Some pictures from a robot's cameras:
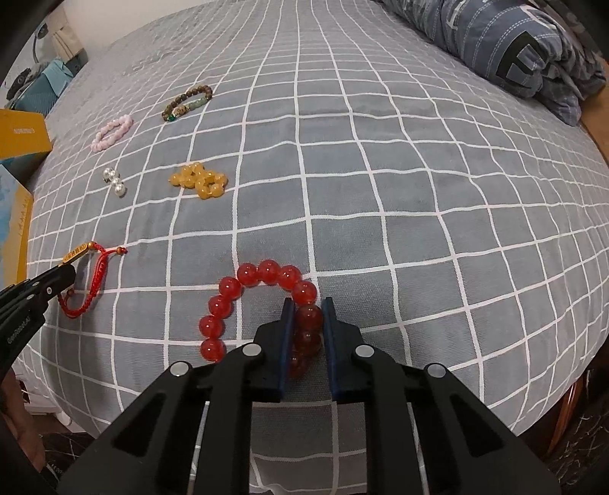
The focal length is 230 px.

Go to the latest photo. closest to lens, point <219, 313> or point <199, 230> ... point <219, 313>
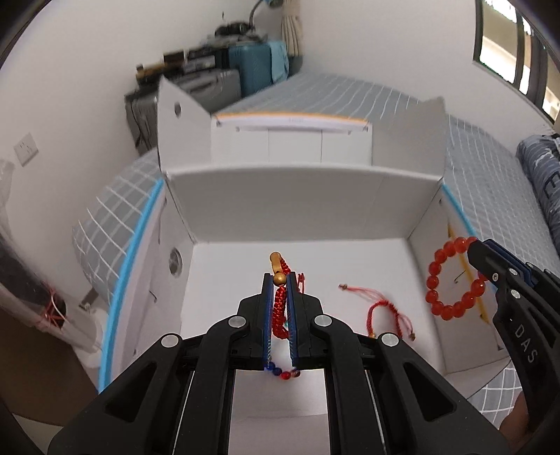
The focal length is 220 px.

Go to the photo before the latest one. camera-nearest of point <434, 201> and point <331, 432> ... point <331, 432>
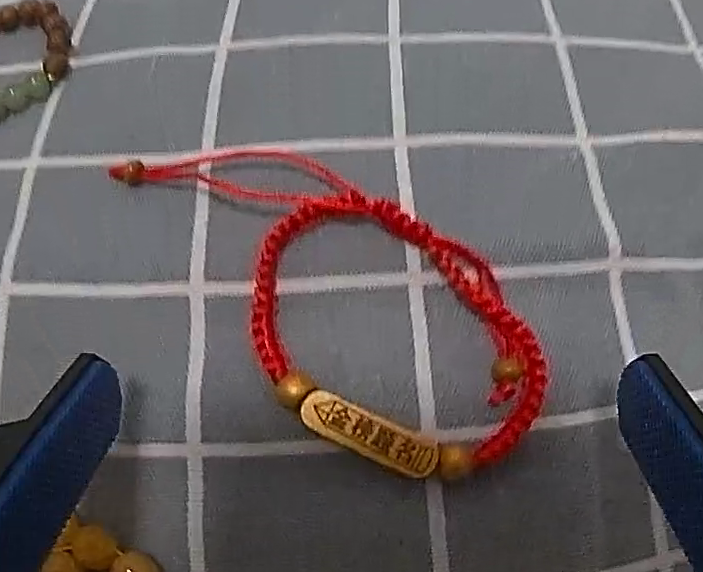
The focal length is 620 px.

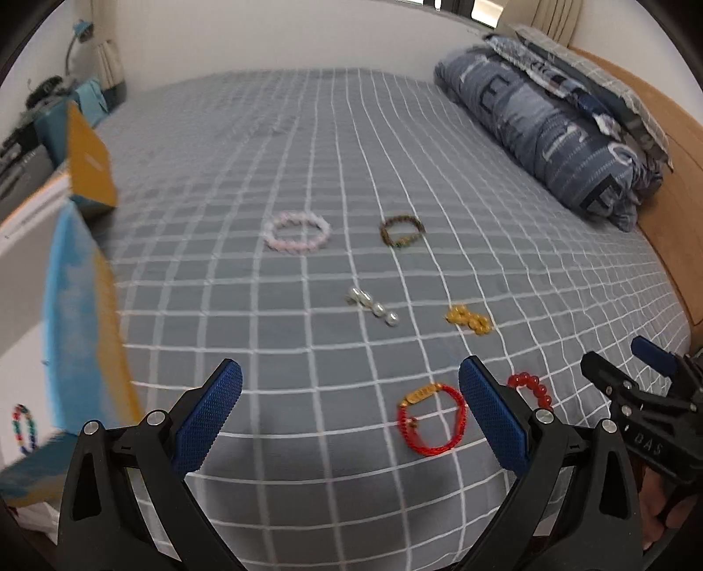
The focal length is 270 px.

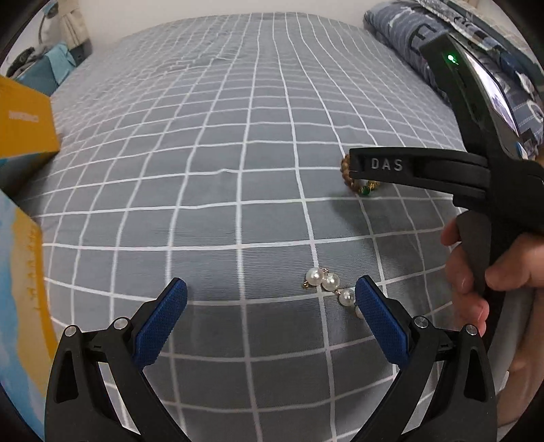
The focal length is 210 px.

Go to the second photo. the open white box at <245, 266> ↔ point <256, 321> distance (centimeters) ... 19.3
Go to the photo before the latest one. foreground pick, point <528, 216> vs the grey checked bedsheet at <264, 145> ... point <528, 216>
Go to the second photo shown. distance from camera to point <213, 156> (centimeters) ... 40.7
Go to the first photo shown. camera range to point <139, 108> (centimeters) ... 22.8
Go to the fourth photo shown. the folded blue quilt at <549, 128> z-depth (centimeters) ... 45.0
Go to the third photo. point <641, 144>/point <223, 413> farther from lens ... point <641, 144>
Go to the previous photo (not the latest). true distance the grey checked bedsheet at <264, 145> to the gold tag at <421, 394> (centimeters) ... 51.8
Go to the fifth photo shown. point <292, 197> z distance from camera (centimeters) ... 16.4
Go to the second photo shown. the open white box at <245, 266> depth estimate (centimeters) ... 26.9
